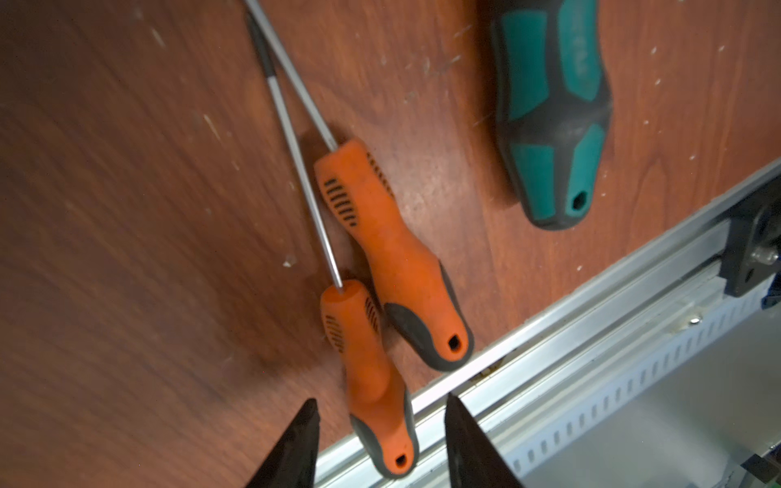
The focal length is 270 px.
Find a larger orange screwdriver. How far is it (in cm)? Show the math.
Position in the image: (413, 287)
Edge pixels: (324, 198), (379, 169)
Apparent size = √((379 - 324)² + (198 - 169)²) = 62 px
Actual size ≈ 1.8 cm
Depth = focal length · actual size / apparent size = 270 · 1.8 / 62 = 7.8 cm
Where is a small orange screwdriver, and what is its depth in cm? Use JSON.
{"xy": [378, 393], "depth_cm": 9.9}
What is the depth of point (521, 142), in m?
0.08
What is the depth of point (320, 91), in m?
0.08
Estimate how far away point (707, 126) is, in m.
0.13
